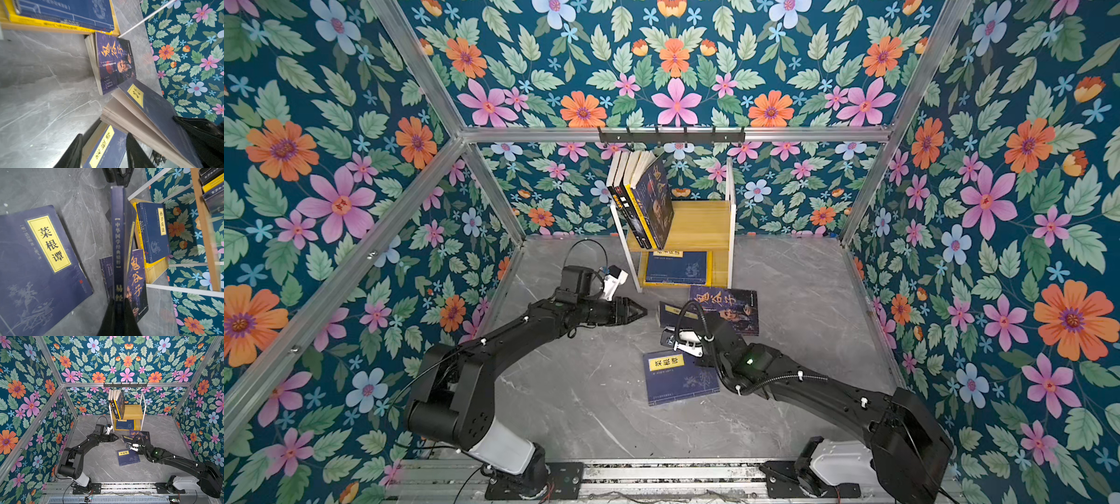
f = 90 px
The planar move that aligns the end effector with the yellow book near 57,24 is 76 mm to the left and 102 mm up.
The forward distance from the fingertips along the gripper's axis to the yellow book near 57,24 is 120 mm.
